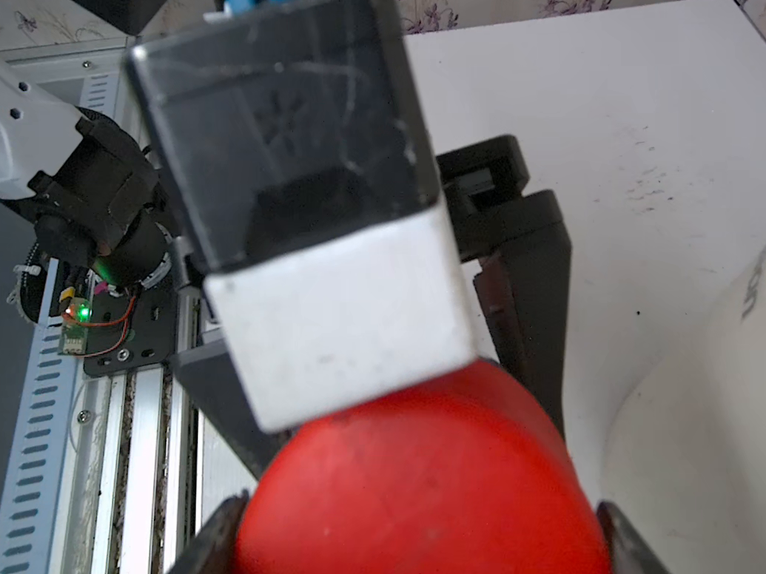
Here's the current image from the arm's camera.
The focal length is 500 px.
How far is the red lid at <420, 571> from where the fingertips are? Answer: 1.9 cm
